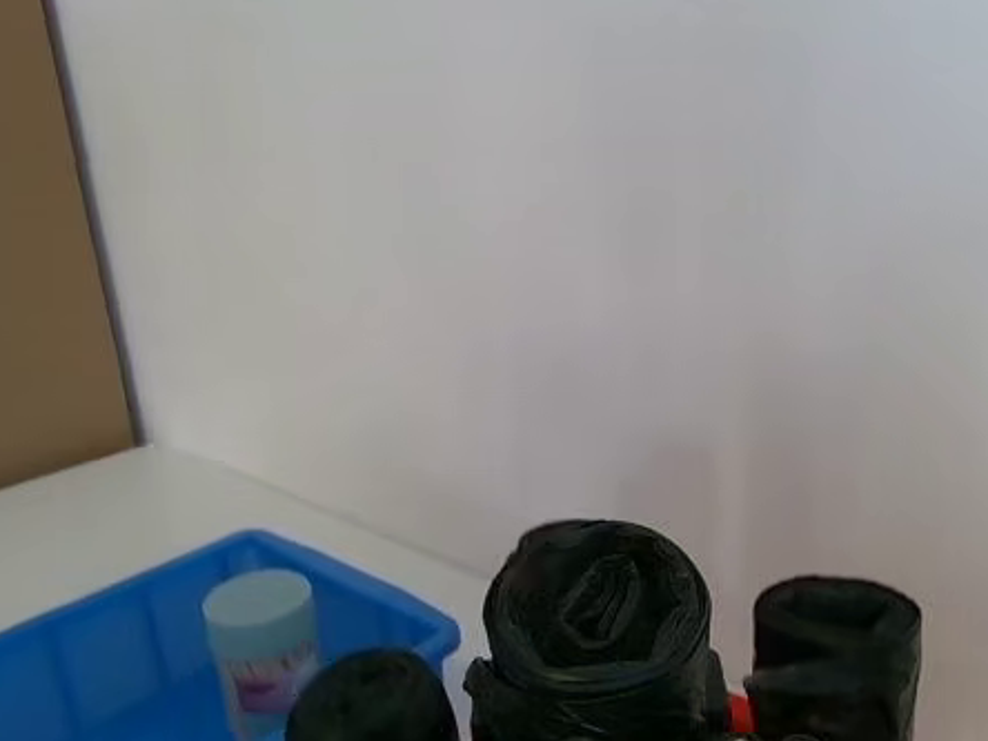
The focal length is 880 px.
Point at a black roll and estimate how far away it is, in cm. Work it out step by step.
Position in the image: (835, 639)
Opposite edges: (750, 704), (912, 721)
Span in the image = sqrt((912 - 750)^2 + (721 - 704)^2) = 163 px
Physical span: about 4.5 cm
Depth = focal length * physical span / span in the image = 880 * 4.5 / 163 = 24.3 cm
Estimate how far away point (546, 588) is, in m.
0.146
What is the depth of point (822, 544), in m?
0.423
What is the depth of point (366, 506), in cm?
65.0
